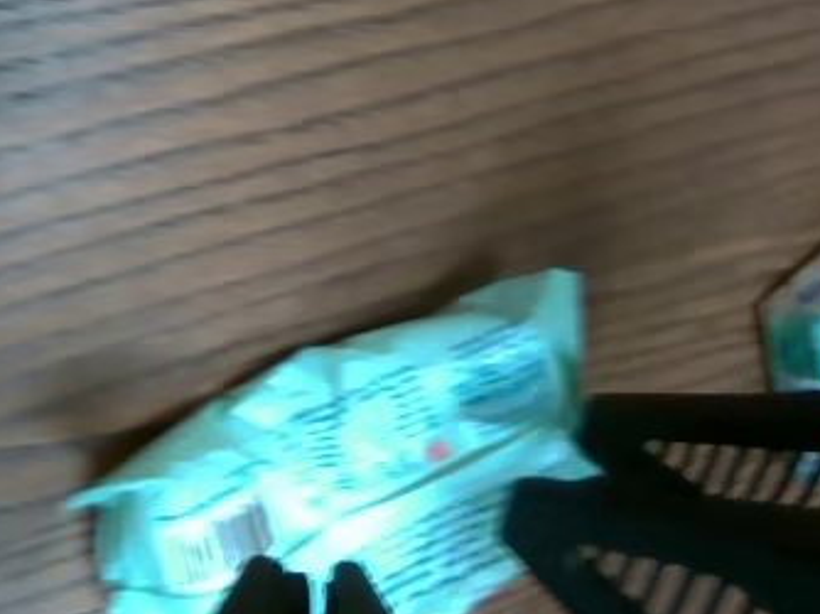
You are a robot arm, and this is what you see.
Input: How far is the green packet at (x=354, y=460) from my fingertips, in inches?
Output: Estimated at 3.1 inches.
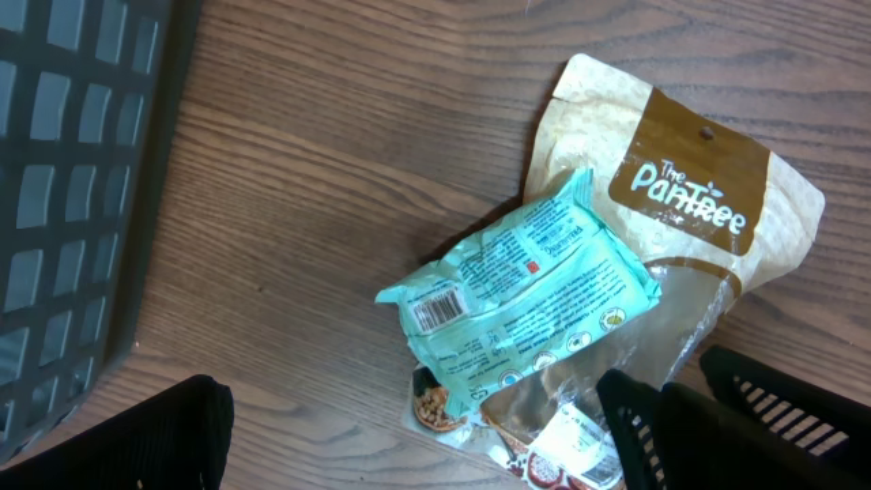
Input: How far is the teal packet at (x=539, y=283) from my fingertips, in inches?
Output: Estimated at 5.1 inches.
